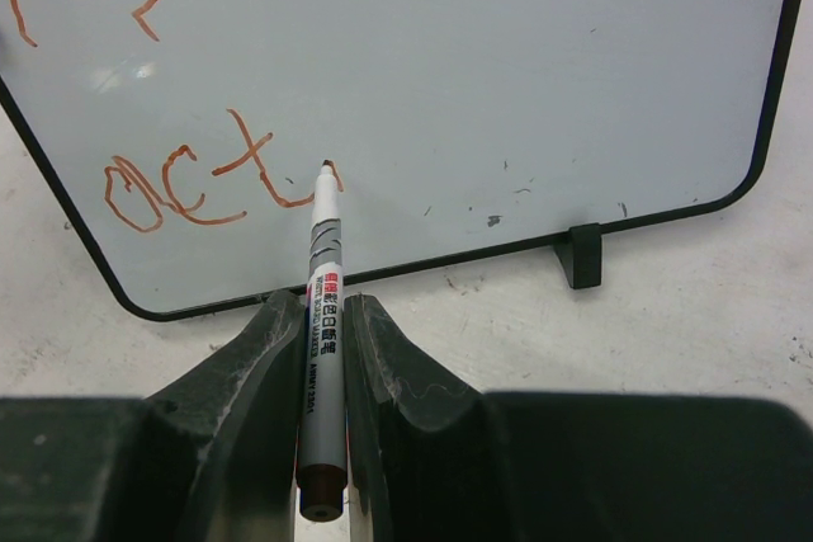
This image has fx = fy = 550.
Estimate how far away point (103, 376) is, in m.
0.292
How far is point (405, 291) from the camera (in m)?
0.281
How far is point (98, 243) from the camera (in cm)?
25.3
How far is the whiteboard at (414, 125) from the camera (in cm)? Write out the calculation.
Physical size ≈ 30.6 cm
Edges: (18, 125), (770, 125)
Size in the image = 770 − 18 = 752 px
Distance from the camera = focal length × physical size / size in the image = 550 × 30.6 / 752 = 22.4 cm
